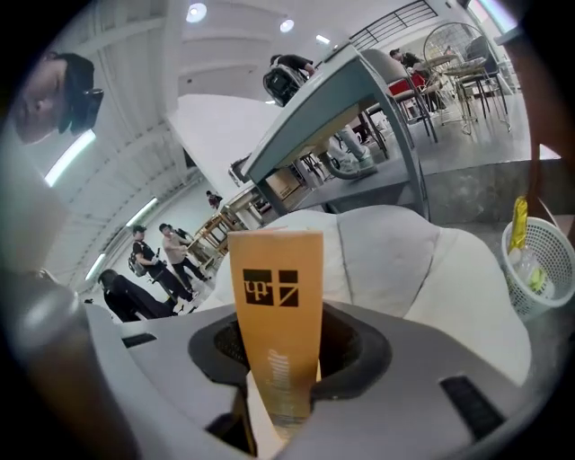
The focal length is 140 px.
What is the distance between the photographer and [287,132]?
40.2 centimetres

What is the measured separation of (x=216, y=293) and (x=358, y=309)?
484 mm

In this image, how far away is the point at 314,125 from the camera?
0.338 meters

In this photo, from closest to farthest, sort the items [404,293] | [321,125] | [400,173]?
[404,293], [321,125], [400,173]

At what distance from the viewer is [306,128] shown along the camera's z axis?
35.8 cm

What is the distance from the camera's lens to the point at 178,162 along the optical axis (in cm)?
270.4

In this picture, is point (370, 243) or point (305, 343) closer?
point (305, 343)

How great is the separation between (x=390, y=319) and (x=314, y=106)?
1.498ft

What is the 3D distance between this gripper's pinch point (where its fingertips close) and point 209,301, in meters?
0.444

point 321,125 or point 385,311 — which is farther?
point 321,125

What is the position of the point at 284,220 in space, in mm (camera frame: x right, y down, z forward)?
(-19, -32, 436)

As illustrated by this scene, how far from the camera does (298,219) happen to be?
41.4 centimetres

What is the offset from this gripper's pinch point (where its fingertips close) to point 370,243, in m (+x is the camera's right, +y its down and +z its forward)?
(0.203, -0.023, 0.196)

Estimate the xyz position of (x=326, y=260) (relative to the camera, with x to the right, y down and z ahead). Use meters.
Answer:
(0.099, 0.081, 0.360)

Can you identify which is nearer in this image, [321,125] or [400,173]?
[321,125]

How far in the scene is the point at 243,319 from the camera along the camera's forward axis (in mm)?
68

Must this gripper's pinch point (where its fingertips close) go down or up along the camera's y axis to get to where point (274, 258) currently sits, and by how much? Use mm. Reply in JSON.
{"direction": "up", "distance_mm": 40}

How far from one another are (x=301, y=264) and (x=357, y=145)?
1.779 m

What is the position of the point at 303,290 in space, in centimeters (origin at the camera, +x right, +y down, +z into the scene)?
(0.7, 3.0, 6.5)

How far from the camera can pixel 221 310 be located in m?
0.076

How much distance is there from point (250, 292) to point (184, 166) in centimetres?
457.8

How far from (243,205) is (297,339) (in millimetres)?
1524

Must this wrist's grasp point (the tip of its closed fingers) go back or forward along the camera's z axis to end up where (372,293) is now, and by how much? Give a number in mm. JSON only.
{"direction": "forward", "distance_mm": 184}

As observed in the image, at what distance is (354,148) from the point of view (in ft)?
4.470

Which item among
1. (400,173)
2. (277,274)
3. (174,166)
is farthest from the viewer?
(174,166)

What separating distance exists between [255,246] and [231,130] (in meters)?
3.231

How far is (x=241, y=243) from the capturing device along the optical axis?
0.066 meters
